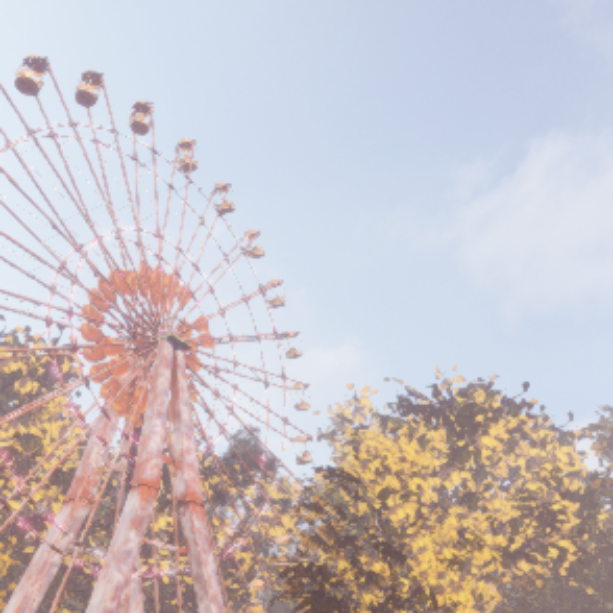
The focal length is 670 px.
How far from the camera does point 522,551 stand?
55246mm

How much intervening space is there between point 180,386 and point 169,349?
2837 mm

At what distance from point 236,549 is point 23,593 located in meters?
34.0

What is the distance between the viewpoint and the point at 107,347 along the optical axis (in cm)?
4509

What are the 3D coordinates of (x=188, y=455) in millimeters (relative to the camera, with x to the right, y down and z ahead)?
(-8032, 10513, 45364)

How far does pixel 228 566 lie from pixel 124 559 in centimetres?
3648

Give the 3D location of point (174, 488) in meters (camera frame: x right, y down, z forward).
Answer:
(-9.22, 13.06, 46.15)

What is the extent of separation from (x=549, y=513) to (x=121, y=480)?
35182mm

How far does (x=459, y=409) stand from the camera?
58.6 m

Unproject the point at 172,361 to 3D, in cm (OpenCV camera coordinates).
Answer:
(-963, 430, 4818)

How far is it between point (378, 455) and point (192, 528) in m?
13.1

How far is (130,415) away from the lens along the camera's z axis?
156ft

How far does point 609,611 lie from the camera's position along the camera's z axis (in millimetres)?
68608

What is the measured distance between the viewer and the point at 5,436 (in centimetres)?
7036

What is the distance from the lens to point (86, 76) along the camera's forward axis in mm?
53571

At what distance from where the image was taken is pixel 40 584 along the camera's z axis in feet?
123

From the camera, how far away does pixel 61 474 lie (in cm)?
6456

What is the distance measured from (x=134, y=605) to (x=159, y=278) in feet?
78.1
